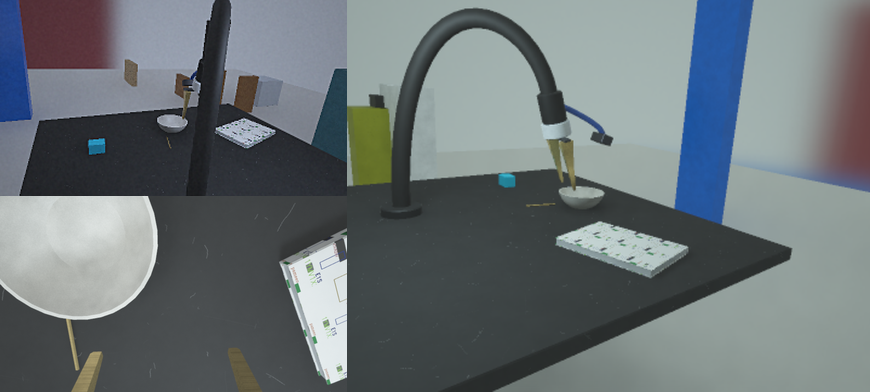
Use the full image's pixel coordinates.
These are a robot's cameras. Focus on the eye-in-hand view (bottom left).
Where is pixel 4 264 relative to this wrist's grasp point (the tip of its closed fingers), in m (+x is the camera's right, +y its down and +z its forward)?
(-0.121, -0.059, 0.021)

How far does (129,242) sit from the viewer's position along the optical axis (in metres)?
0.169

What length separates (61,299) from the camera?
16.4 cm

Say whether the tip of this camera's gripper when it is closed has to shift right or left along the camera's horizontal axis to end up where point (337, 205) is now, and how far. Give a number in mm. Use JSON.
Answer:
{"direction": "right", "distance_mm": 146}

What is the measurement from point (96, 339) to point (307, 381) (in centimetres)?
25.2

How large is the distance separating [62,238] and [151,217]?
0.089 m

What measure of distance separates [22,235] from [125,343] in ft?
0.440

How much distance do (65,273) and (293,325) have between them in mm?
232

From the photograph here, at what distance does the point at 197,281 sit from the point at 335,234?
0.426 feet

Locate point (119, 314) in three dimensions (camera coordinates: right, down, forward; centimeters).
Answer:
(-5.5, 2.1, 20.1)

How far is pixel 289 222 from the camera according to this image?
0.573 feet

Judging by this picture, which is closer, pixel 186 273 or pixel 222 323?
pixel 186 273

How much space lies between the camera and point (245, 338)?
0.707 ft

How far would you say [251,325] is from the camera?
0.210m

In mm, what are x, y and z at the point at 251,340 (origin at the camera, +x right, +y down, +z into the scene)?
(85, 51, 217)

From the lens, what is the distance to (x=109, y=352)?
217mm

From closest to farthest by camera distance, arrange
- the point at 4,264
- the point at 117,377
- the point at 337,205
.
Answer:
the point at 4,264 < the point at 337,205 < the point at 117,377

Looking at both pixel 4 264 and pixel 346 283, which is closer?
pixel 4 264

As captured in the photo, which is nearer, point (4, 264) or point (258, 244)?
point (4, 264)

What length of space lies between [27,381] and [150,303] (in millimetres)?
173

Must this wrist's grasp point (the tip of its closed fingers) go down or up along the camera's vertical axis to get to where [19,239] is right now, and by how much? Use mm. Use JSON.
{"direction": "up", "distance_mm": 80}

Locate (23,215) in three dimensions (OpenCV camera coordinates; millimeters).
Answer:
(-115, -61, 153)

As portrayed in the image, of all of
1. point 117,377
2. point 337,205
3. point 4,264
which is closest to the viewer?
point 4,264

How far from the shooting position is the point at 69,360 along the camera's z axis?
219 millimetres

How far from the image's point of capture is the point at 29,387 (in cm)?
23.0

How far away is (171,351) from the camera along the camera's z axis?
0.219 m

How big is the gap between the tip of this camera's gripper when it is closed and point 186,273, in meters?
0.085
